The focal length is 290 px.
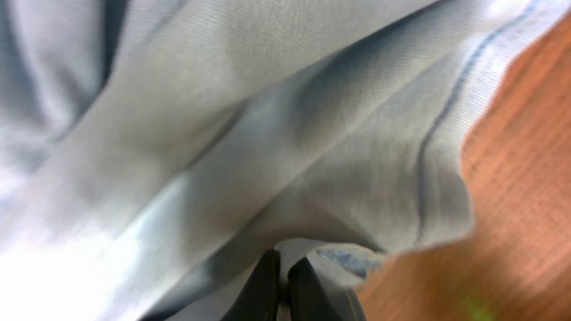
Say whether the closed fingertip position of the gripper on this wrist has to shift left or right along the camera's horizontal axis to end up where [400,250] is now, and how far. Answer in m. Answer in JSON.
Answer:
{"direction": "right", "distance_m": 0.051}

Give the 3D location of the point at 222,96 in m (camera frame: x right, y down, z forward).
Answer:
(-0.021, -0.022, 0.101)

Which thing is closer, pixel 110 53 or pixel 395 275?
pixel 110 53

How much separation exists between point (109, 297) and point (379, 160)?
131 mm

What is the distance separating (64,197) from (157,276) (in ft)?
0.163

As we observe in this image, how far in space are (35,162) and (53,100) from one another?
0.026 metres

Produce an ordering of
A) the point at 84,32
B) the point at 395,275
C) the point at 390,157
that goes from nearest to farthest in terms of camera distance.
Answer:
the point at 84,32, the point at 390,157, the point at 395,275

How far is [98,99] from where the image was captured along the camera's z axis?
101 millimetres

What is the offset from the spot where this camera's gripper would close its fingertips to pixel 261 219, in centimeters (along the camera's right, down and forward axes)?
(-0.9, -1.0, 2.5)

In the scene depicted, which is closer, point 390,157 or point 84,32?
point 84,32

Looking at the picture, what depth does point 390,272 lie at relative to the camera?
13.6cm

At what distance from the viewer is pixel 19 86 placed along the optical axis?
9.7cm

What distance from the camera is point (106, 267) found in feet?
0.405

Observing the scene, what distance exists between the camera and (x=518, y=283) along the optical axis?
13.9 centimetres

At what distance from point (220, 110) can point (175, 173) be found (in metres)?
0.033

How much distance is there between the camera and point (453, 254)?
0.436ft

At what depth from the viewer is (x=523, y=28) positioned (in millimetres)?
97

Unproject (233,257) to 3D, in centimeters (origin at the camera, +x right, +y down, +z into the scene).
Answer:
(-2.1, 4.2, 12.5)

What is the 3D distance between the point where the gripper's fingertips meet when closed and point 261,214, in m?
0.029

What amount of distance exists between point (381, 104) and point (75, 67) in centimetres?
10.6

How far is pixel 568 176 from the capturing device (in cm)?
11.9

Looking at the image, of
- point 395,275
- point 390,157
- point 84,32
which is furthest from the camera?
point 395,275

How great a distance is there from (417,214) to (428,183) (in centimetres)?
1.4

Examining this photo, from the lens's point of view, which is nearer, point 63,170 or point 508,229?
point 63,170

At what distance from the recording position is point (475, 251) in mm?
132

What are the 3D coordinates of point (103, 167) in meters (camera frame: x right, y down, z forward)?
(-0.068, 0.003, 0.108)

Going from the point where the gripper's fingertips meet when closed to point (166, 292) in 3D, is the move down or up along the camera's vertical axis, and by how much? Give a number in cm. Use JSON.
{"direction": "down", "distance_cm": 2.5}
